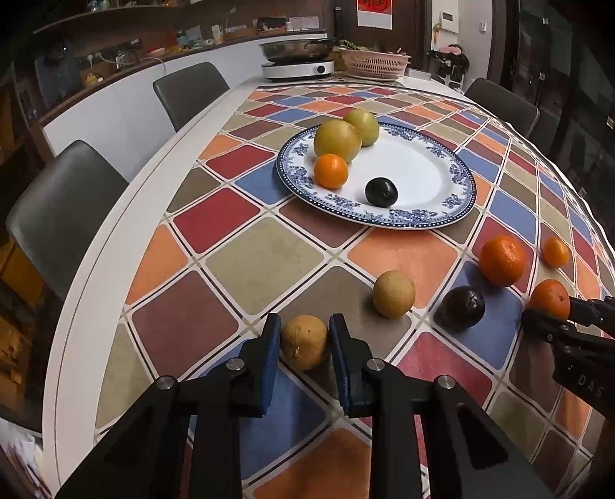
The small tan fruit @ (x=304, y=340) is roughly 21 mm across.
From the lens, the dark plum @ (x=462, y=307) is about 113 mm away.
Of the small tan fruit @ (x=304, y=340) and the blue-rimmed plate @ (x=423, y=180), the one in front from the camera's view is the small tan fruit.
